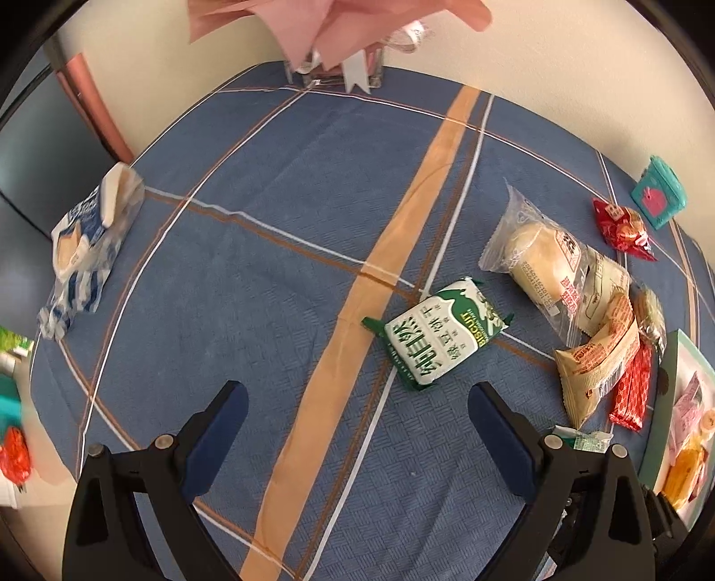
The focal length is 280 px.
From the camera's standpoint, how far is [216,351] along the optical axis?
0.167 meters

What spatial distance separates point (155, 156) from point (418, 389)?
0.423 meters

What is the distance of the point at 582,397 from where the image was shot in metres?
0.128

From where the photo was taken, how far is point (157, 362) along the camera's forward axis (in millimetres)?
165

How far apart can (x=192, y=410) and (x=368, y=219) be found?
188 mm

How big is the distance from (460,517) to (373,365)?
4.63 inches

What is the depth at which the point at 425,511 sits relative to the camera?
129 mm

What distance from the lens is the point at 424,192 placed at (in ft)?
0.684

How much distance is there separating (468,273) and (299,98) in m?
0.312

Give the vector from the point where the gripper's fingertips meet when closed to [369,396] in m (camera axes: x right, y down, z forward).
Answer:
(0.008, 0.018, 0.026)

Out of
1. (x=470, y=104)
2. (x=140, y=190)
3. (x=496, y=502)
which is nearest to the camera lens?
(x=496, y=502)

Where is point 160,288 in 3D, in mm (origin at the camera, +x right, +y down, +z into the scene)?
(-164, -16, 186)

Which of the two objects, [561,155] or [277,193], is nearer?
[277,193]

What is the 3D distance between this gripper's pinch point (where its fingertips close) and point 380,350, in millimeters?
39

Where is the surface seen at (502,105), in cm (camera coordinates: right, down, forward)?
(21.3, -29.4, 27.5)

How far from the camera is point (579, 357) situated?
0.424 feet

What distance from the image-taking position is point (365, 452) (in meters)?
0.145

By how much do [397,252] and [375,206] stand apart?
0.148ft

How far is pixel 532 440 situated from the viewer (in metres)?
0.064

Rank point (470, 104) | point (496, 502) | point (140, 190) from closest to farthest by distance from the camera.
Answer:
point (496, 502) < point (140, 190) < point (470, 104)

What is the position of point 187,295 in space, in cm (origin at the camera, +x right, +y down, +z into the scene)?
(-13.0, -0.9, 18.3)

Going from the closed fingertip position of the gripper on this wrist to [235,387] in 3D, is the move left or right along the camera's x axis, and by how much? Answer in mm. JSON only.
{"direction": "left", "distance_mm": 45}

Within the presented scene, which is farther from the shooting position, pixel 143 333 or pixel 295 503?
pixel 143 333

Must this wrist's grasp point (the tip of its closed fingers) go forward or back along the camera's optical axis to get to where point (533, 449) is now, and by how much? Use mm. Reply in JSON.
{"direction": "back", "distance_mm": 70}

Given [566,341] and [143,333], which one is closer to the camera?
[566,341]

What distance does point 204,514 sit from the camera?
12.6cm
